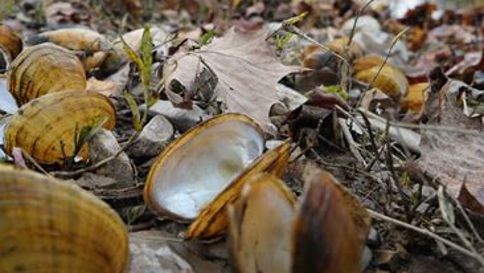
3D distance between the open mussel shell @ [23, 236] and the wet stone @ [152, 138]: 111 millimeters
